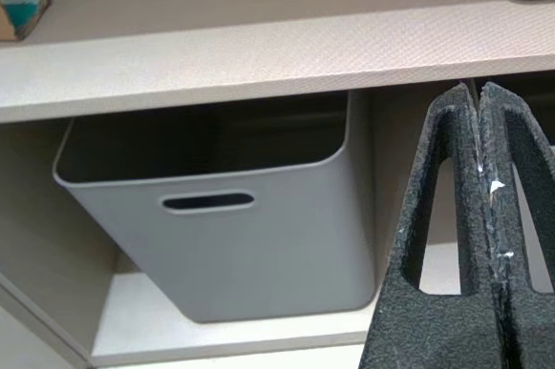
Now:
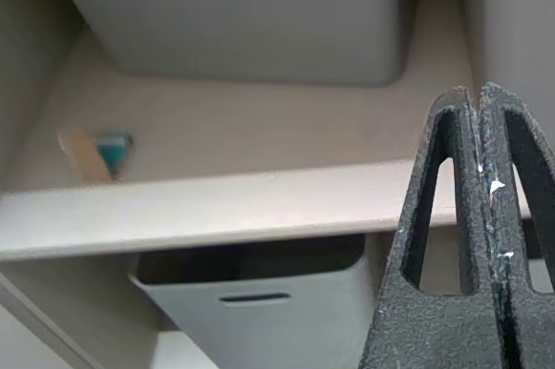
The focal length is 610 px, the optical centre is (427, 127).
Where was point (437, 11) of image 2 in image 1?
out of view
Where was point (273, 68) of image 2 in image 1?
out of view
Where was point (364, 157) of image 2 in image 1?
[340, 9]
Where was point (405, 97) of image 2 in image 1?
out of view
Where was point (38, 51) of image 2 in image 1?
out of view
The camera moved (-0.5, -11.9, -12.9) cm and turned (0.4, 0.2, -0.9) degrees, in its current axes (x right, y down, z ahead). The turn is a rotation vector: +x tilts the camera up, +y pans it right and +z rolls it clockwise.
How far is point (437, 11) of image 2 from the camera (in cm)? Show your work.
Match in image 1: out of view, so can't triangulate
Estimated depth ≈ 74.6 cm
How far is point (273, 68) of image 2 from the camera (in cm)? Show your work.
Match in image 1: out of view, so can't triangulate
Estimated depth ≈ 64.2 cm
